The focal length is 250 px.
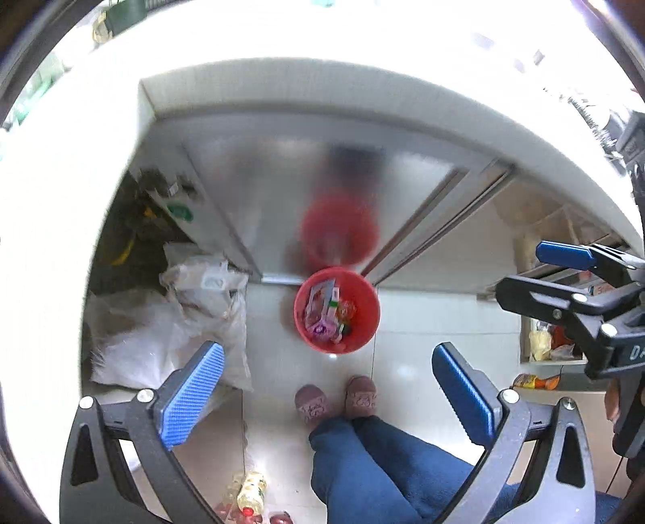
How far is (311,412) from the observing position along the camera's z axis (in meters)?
0.733

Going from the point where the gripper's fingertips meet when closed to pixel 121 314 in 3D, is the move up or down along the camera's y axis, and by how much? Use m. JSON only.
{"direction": "down", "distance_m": 0.051}

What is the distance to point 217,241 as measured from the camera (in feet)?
1.615

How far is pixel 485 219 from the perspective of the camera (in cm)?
32.2

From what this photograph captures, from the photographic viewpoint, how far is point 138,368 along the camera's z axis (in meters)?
0.334

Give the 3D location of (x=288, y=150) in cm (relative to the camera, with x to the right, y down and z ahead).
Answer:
(-3.8, -12.2, 22.7)

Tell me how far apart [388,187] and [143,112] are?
27.4cm

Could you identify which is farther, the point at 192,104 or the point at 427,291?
the point at 427,291

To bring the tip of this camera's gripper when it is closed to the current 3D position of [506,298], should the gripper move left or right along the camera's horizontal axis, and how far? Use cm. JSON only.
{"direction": "right", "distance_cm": 10.1}

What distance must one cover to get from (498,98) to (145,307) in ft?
1.984

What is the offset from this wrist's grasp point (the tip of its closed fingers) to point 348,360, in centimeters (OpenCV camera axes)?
(7.6, 27.8, 68.5)

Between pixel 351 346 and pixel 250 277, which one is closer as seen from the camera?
pixel 351 346

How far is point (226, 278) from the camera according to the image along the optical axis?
0.635 metres

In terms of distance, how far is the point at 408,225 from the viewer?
38.1 centimetres

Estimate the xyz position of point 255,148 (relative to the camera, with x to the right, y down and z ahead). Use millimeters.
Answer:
(-73, -124, 223)

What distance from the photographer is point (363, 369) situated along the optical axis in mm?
810

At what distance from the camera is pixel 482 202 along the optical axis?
0.282m

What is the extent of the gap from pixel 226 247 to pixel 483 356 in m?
1.058

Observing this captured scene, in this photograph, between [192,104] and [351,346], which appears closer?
[192,104]

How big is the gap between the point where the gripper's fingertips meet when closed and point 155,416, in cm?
9.4

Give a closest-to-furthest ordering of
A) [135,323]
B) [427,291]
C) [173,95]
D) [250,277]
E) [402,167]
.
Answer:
[173,95] < [402,167] < [135,323] < [250,277] < [427,291]

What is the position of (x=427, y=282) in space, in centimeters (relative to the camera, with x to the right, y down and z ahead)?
(32.3, 3.8, 74.7)

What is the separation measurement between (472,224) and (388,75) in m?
0.297

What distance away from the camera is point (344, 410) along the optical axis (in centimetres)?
76.6

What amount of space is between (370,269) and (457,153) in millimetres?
459

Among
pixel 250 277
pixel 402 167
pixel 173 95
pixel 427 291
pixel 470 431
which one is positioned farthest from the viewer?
pixel 427 291

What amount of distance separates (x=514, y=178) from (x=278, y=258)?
53.8 centimetres
